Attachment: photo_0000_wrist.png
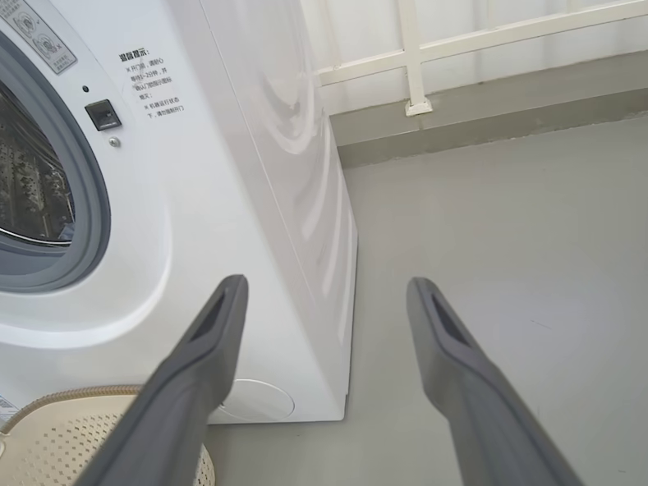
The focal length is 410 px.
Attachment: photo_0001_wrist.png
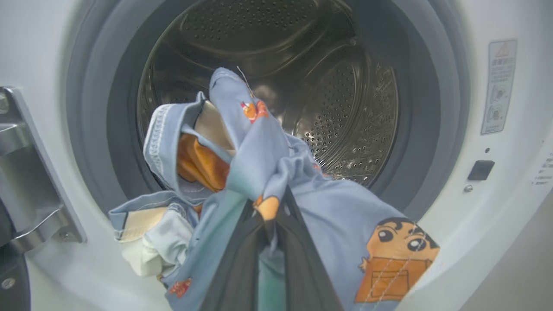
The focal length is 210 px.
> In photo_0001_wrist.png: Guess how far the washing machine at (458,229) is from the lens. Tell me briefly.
Around 23.6 cm.
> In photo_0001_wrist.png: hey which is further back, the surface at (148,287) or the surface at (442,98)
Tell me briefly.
The surface at (148,287), I'd say.
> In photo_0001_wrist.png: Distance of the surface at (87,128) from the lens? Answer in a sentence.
Its depth is about 13.8 cm.
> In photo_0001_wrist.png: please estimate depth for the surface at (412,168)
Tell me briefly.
Estimated at 21.6 cm.
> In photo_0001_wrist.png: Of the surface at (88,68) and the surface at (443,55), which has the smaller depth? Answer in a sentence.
I'd say the surface at (88,68).
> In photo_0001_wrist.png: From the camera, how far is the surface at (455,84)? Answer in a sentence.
The camera is 15.7 cm from the surface at (455,84).
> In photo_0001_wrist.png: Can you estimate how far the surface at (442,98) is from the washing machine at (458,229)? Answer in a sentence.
It's about 16.8 cm.
